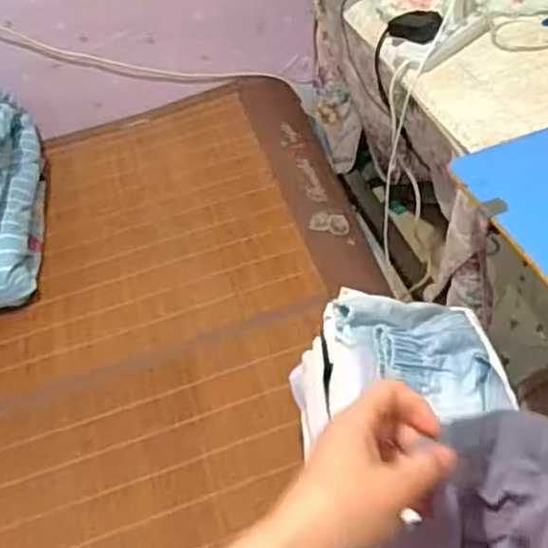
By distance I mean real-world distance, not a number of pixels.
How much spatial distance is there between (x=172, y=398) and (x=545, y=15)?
0.980m

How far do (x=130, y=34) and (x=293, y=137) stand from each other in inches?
18.77

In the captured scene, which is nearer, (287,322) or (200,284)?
(287,322)

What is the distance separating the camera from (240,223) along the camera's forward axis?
1.472 m

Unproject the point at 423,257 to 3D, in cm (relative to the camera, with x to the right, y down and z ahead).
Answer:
(36.3, -4.3, 165.7)

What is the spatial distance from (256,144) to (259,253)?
1.090 ft

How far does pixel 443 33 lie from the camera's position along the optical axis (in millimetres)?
1159

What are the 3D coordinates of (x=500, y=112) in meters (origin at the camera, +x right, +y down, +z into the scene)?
(0.362, -0.258, 1.055)

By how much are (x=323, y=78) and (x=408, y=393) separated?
146.0 centimetres

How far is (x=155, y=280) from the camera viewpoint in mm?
1389

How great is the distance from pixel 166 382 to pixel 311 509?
0.887 m

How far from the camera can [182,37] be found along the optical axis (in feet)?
5.543

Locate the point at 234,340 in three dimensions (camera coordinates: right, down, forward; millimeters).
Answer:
(-68, 112, 1247)

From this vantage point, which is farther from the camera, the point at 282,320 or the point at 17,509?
the point at 282,320

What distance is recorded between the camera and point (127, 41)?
1.655 meters

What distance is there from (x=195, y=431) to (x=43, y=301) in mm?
440

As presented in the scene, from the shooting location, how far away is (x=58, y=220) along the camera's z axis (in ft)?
4.985

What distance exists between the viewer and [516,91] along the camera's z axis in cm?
108.6

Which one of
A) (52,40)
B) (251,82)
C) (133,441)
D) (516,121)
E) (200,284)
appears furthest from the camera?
(251,82)

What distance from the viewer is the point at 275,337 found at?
1225 mm

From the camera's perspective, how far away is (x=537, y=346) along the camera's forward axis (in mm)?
995

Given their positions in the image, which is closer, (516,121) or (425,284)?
(516,121)

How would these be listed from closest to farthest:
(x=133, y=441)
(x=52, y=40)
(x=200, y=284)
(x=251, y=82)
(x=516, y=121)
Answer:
(x=516, y=121) → (x=133, y=441) → (x=200, y=284) → (x=52, y=40) → (x=251, y=82)
